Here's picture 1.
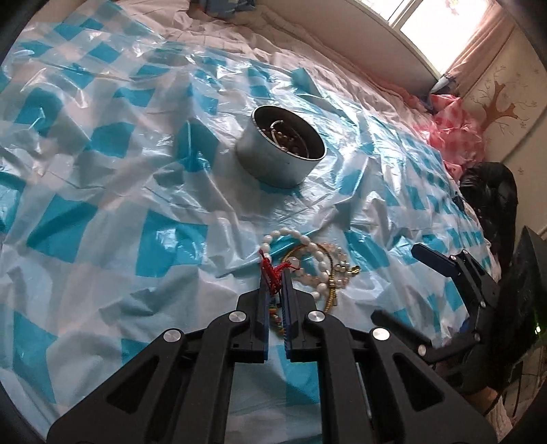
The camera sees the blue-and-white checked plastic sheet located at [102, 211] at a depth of 128mm.
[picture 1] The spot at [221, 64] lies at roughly 362mm from the camera.
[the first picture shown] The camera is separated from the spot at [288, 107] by 355mm.
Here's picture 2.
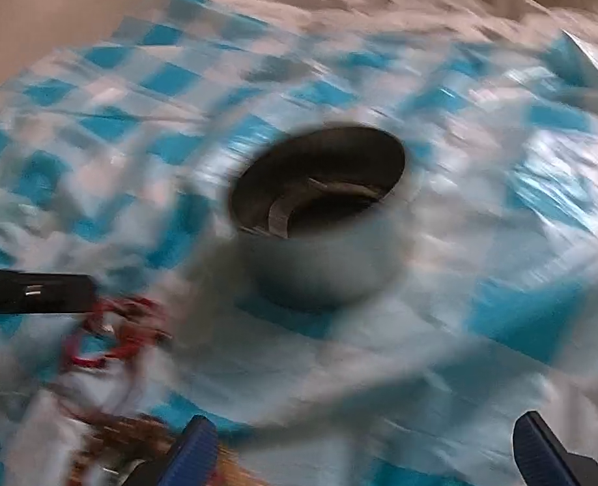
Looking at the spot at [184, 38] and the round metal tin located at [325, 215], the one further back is the spot at [184, 38].
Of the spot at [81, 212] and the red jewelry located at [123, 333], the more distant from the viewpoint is the spot at [81, 212].
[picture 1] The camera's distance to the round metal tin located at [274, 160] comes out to 207mm.
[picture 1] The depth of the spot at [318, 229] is 210mm.
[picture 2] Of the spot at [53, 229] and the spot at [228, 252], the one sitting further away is the spot at [53, 229].
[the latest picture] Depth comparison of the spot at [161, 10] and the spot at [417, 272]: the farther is the spot at [161, 10].
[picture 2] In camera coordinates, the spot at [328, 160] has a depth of 233mm.
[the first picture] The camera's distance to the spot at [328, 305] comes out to 164mm.
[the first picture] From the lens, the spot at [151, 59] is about 267mm away.
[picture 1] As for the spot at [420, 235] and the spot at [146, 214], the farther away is the spot at [420, 235].
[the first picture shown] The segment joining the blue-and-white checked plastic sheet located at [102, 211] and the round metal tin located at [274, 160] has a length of 167mm.
